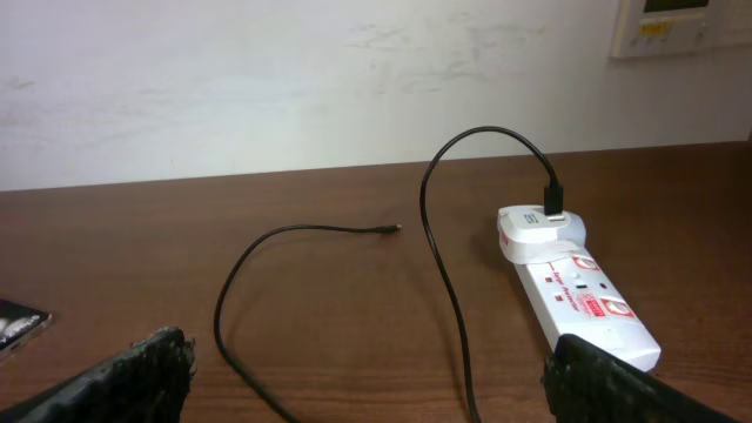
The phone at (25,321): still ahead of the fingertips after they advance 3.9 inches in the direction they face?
Yes.

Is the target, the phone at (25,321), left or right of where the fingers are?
left

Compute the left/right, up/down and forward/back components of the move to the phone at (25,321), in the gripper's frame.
13.0 inches to the left, then 6.8 inches down, then 8.2 inches forward.

